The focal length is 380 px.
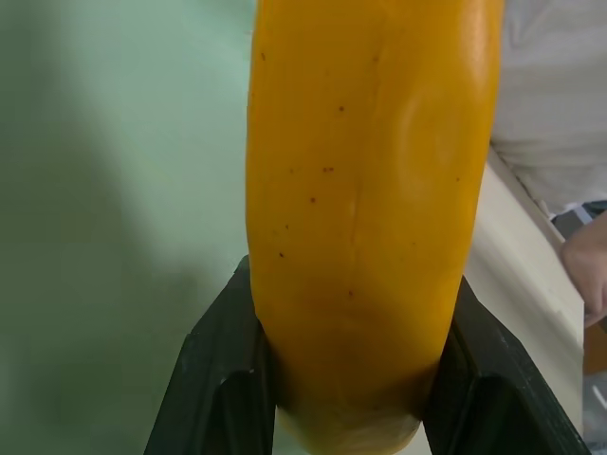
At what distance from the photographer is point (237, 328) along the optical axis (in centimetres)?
6.1

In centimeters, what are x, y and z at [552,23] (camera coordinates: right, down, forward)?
(33.1, -27.6, 49.6)

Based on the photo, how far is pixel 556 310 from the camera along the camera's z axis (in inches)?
15.68

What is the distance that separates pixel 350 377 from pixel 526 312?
1.133 ft

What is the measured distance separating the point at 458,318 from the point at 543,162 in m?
0.600

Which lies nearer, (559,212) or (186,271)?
(186,271)

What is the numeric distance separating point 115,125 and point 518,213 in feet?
1.714

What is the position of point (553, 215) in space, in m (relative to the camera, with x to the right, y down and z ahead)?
(0.413, -0.023, 0.617)

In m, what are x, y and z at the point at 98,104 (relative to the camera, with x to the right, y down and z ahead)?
(-0.084, -0.051, 0.152)

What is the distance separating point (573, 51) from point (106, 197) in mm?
583

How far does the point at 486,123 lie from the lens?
0.055 metres

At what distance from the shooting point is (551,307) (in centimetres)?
39.4

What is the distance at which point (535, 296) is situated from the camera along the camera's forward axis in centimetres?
37.9

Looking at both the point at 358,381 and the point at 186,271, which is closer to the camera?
the point at 358,381

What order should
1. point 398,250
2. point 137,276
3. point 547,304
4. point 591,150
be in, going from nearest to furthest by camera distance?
point 398,250, point 137,276, point 547,304, point 591,150

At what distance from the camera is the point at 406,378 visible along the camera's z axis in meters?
0.062

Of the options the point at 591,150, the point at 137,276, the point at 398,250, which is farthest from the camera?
the point at 591,150

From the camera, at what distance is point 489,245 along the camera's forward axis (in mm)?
370

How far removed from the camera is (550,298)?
1.339ft

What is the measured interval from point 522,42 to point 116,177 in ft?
1.989

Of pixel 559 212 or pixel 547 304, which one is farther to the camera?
pixel 559 212

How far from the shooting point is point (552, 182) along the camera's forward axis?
1.843 ft
